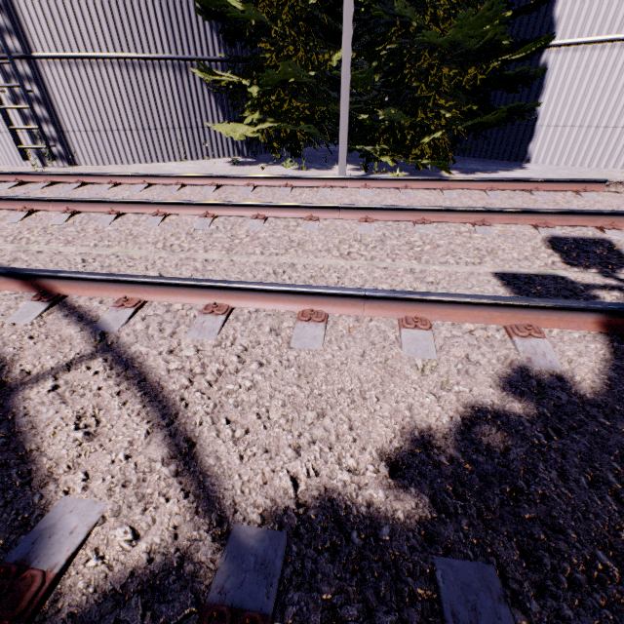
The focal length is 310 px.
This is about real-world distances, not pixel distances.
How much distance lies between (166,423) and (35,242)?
4.36 meters

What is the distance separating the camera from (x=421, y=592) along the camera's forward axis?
109 cm

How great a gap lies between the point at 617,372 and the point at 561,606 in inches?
60.3

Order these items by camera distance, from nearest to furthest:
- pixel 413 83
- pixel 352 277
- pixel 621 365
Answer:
pixel 621 365 → pixel 352 277 → pixel 413 83

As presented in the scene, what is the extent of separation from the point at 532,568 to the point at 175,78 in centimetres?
1272

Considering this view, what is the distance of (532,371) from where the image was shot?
77.8 inches

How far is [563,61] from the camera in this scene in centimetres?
817

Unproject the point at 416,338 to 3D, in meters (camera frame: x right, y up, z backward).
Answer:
(0.74, -0.19, -2.22)

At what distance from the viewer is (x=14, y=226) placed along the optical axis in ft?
15.5

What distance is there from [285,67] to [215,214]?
5.28m

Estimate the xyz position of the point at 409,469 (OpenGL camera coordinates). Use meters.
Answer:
(0.46, -0.74, -1.47)

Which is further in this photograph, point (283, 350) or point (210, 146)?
point (210, 146)

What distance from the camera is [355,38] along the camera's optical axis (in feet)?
28.2

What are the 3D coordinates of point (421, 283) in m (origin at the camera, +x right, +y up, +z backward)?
(1.07, 0.28, -3.05)

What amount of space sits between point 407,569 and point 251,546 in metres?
0.59

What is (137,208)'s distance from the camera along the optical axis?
4.89 m

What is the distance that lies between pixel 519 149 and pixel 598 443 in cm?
1090

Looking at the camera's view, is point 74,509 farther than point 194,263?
No

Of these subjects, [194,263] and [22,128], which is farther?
[22,128]

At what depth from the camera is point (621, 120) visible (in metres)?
8.03

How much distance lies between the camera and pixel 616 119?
26.5 feet

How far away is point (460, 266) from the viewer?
362 centimetres

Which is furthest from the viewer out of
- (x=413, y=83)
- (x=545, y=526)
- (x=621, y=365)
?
(x=413, y=83)
